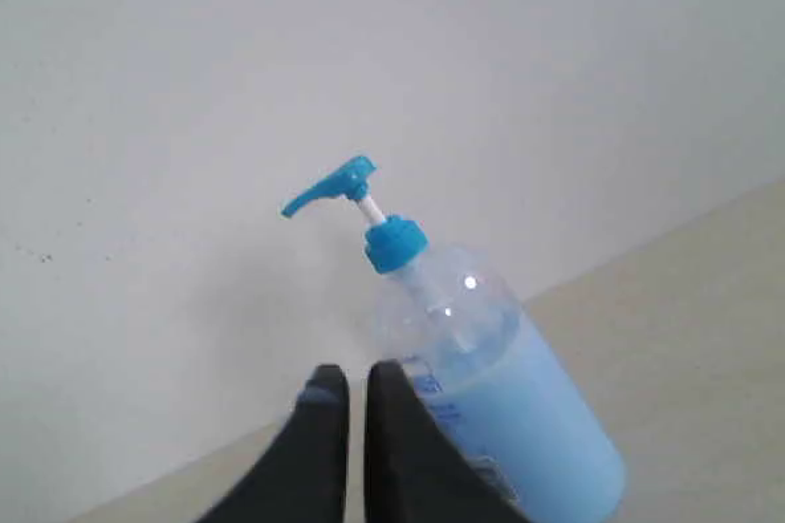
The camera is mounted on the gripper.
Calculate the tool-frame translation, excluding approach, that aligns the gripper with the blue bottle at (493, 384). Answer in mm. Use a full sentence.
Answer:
To line the gripper up with the blue bottle at (493, 384) in its own frame, it should move 73 millimetres right and 119 millimetres down.
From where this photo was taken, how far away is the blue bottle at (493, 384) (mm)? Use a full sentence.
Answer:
In camera coordinates, the blue bottle at (493, 384) has a depth of 339 millimetres.
